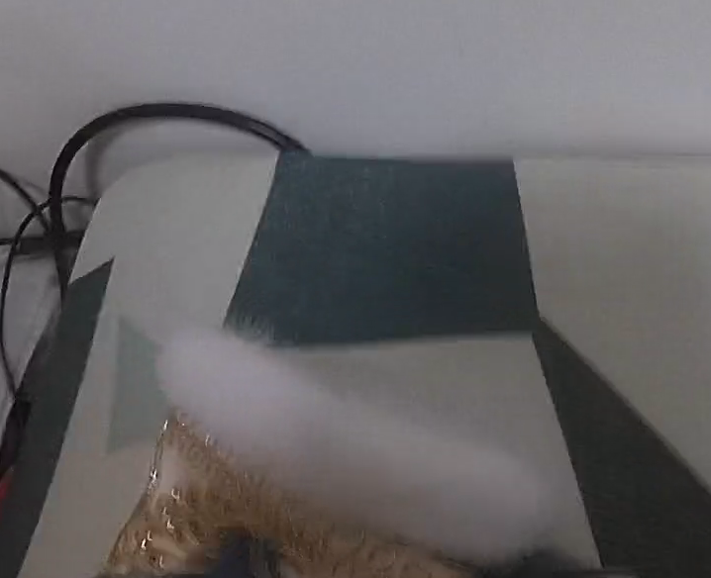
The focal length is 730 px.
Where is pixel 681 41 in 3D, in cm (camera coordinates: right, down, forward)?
(10.6, -8.4, 22.0)

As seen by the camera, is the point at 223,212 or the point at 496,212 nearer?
the point at 496,212

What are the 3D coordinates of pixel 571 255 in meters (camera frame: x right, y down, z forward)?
(0.071, -0.012, 0.239)

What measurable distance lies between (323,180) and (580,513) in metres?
0.181

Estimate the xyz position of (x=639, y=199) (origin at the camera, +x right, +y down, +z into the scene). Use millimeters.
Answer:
(97, -32, 241)

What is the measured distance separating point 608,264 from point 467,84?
92 mm

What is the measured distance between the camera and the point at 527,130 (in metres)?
0.279

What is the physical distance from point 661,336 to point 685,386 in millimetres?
19

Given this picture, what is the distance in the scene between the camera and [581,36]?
0.236 meters

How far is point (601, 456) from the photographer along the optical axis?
19.3cm

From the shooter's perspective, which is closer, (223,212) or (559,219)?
(559,219)

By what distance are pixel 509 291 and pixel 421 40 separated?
0.331ft

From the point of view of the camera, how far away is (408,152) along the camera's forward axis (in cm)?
31.5

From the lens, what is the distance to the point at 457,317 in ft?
0.801

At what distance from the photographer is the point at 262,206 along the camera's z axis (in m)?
0.318

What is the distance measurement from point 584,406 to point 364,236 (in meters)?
0.114

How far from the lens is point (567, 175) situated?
0.856 ft

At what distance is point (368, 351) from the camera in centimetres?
25.0

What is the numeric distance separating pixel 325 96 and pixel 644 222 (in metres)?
0.145

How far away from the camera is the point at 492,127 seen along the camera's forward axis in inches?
11.23
